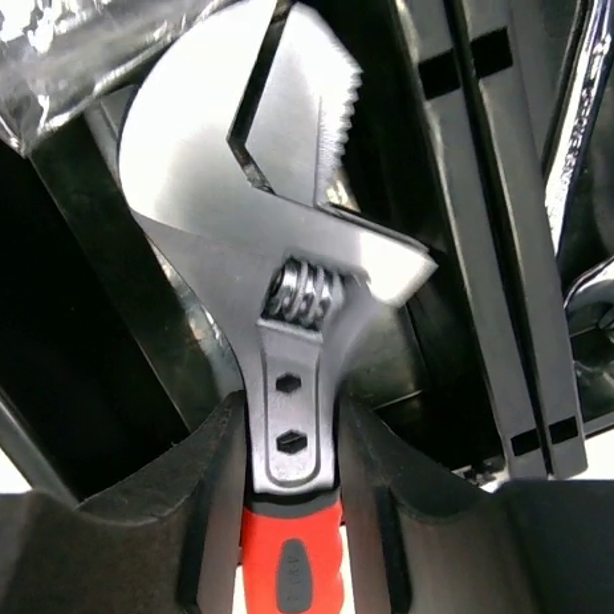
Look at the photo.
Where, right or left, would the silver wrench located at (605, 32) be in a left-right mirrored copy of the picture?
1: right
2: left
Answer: 2
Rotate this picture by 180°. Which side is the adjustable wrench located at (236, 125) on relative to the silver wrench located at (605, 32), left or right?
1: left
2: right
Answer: 2
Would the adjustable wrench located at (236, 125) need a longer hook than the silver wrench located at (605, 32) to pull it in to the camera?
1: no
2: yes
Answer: 1
